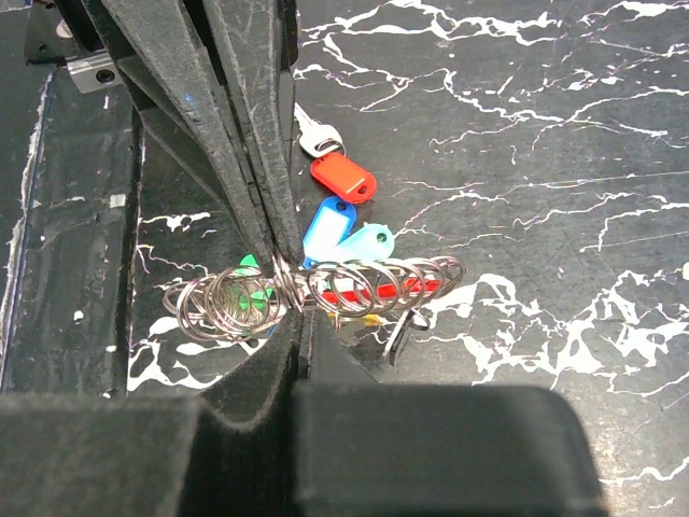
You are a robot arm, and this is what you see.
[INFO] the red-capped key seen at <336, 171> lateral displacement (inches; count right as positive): 0.5
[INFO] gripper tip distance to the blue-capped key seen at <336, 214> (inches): 5.0
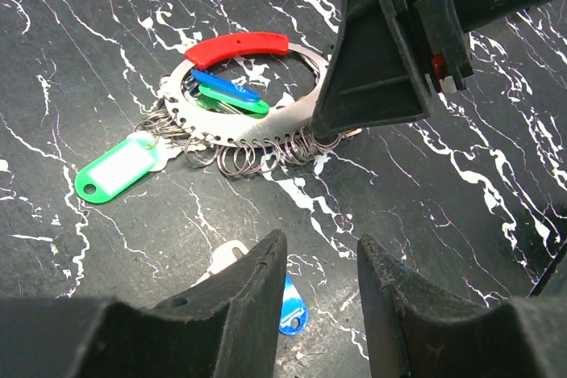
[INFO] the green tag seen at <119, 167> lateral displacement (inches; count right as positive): -4.6
